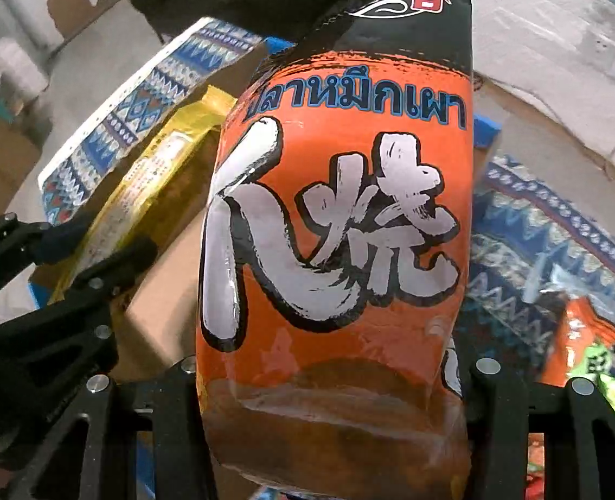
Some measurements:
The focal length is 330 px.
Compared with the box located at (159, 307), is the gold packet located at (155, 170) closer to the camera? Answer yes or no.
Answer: Yes.
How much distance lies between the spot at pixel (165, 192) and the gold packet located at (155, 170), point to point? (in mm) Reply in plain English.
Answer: The vector from the spot at pixel (165, 192) to the gold packet located at (155, 170) has a length of 15 mm.
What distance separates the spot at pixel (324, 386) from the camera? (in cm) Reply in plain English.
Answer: Relative to the camera, the spot at pixel (324, 386) sits at a depth of 6.4 cm.
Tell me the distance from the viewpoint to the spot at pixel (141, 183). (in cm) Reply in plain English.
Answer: Along the camera's viewing axis, the spot at pixel (141, 183) is 16.2 cm out.
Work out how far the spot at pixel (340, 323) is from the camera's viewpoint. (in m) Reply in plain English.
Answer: The distance between the lens and the spot at pixel (340, 323) is 0.065 m.
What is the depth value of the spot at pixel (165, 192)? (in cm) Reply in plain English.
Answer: Measured from the camera, the spot at pixel (165, 192) is 16.4 cm away.
